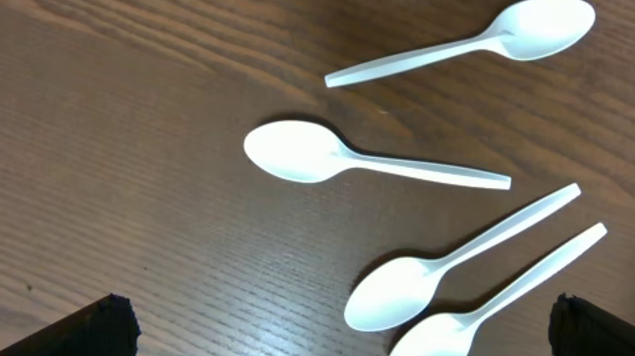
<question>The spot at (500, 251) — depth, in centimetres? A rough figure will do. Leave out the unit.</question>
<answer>28</answer>
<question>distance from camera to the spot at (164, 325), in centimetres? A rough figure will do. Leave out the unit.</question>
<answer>30</answer>
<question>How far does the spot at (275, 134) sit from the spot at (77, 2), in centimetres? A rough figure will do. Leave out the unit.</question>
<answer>16</answer>
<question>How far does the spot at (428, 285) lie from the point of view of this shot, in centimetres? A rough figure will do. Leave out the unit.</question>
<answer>28</answer>
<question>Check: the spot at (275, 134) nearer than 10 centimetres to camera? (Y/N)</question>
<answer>N</answer>
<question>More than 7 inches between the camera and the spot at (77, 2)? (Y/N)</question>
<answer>Y</answer>
